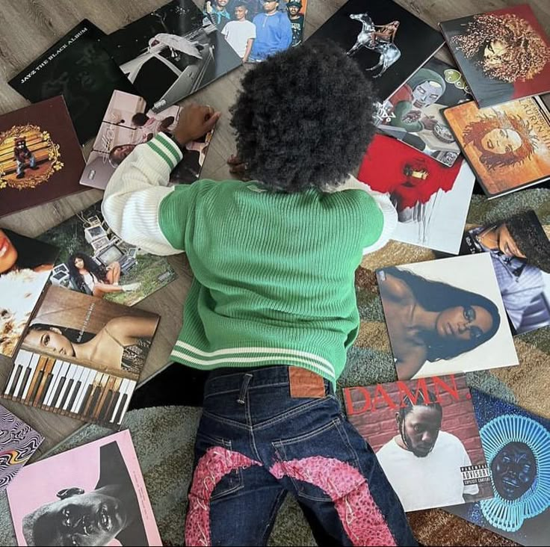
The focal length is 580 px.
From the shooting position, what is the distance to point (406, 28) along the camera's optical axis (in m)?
1.08

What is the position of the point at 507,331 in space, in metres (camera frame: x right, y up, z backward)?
(0.39, -0.10, -0.99)

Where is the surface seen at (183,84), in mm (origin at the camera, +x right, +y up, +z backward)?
(-163, 337, -1042)

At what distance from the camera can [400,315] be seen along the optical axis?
0.99 m

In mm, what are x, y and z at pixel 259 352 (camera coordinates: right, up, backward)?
(-21, -107, -792)

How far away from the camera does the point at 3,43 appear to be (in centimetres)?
107

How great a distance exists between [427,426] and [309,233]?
0.42 meters

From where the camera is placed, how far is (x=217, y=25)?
1072 millimetres

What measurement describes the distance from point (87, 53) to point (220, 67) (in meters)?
0.24

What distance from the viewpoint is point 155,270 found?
985mm

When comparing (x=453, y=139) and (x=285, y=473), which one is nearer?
(x=285, y=473)

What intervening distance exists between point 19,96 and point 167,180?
1.10 ft

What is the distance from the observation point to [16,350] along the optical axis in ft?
3.12

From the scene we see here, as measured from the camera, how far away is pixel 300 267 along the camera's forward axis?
765 mm

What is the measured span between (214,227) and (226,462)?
1.10 ft

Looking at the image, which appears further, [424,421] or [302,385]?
[424,421]

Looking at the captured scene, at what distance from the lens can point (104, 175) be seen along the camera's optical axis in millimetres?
1005

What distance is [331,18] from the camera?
1.09m

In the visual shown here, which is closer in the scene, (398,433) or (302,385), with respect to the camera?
(302,385)

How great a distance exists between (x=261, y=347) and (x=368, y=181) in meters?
0.40

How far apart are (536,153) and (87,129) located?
80cm
